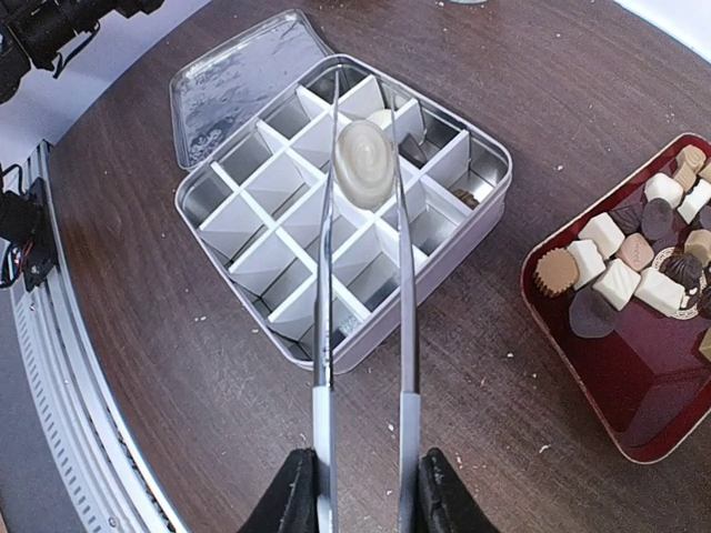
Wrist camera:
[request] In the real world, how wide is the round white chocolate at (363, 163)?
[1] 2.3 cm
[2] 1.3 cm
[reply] 1
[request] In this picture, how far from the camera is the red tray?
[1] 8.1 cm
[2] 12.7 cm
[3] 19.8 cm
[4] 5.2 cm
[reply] 3
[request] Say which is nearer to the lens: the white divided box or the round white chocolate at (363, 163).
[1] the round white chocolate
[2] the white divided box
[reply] 1
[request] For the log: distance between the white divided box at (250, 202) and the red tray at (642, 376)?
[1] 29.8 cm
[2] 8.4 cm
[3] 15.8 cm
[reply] 1
